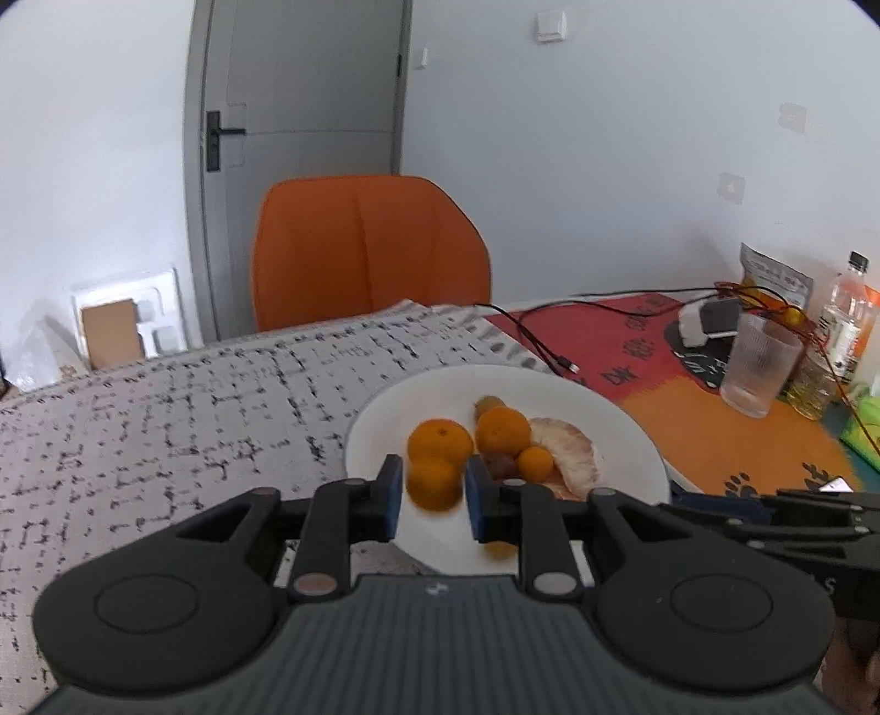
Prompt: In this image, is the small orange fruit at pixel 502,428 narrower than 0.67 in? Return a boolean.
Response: False

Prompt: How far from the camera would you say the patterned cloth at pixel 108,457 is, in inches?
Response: 9.3 in

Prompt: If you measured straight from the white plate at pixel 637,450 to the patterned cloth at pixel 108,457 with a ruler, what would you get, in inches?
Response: 15.6 in

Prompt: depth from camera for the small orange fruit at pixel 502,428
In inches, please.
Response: 10.5 in

